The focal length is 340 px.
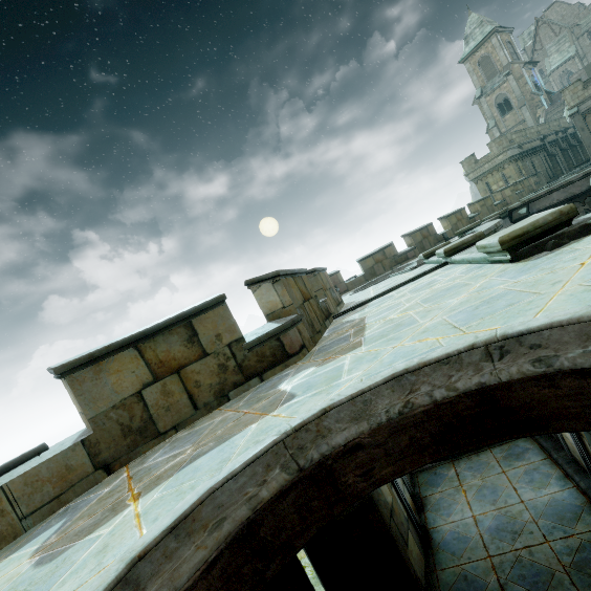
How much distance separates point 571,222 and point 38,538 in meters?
6.53

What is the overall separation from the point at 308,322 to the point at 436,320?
9.81 ft

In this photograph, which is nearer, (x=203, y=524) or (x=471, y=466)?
(x=203, y=524)

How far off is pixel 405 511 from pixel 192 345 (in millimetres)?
4982

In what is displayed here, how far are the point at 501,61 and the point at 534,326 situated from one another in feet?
202

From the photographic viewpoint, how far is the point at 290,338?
5155 millimetres

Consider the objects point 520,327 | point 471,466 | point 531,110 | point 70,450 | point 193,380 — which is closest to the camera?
point 520,327

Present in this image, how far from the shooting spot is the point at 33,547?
9.12 feet

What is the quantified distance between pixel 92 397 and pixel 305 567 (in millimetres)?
15303

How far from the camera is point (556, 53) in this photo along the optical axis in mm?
63797

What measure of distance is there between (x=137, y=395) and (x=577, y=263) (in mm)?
4999

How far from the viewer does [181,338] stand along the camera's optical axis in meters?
4.72

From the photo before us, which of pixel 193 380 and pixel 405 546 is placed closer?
pixel 193 380

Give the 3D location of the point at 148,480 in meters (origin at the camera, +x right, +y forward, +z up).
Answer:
(-1.33, 3.00, -1.68)

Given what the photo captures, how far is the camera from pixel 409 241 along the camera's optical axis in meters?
19.6

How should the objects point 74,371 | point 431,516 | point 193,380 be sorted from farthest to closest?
1. point 431,516
2. point 193,380
3. point 74,371

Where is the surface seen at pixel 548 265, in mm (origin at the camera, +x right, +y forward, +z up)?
(2552, 3323, 288)

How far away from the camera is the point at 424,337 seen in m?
3.02

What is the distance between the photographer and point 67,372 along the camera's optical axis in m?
4.05

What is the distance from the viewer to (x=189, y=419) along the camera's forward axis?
4.55 metres

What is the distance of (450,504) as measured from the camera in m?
6.85

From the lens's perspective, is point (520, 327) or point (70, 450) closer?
point (520, 327)

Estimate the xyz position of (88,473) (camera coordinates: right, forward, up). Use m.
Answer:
(-2.37, 3.84, -2.06)
